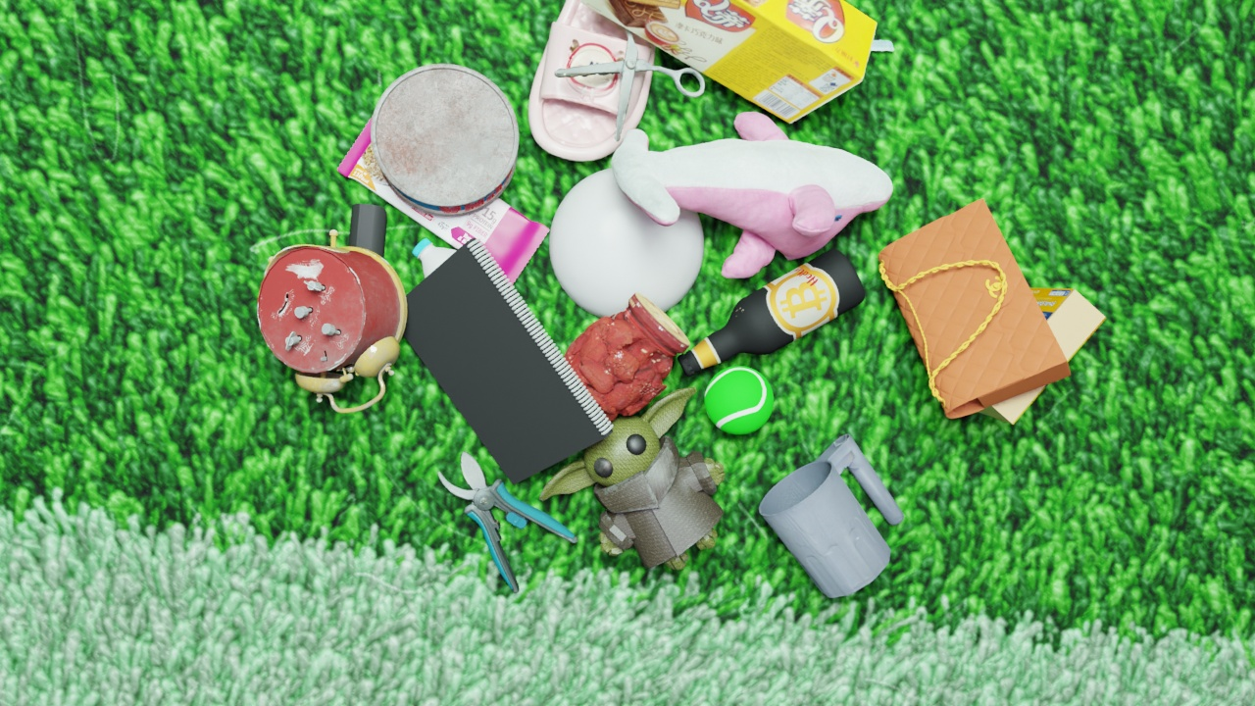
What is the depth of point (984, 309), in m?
0.779
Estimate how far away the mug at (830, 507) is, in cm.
86.9
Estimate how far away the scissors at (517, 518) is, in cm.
88.0
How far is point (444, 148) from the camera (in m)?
0.801
